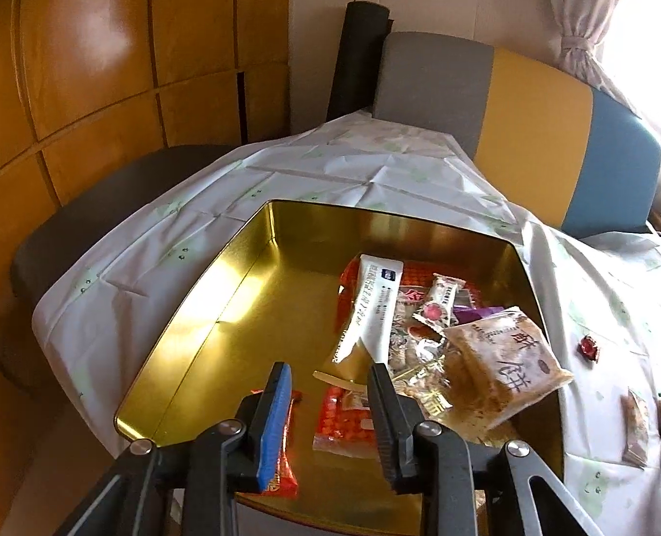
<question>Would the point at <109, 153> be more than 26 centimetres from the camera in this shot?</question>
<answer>Yes</answer>
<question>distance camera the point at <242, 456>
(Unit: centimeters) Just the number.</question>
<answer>6.4</answer>
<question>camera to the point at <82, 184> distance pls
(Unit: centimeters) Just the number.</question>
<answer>51.9</answer>
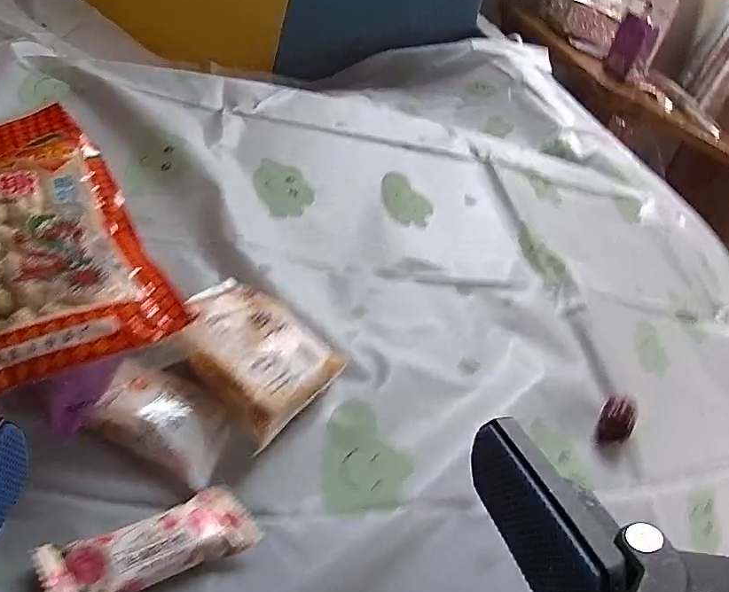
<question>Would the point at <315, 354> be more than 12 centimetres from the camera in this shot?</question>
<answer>Yes</answer>
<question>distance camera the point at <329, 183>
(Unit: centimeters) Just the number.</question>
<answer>39.9</answer>
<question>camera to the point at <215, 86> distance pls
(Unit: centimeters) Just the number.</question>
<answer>44.5</answer>
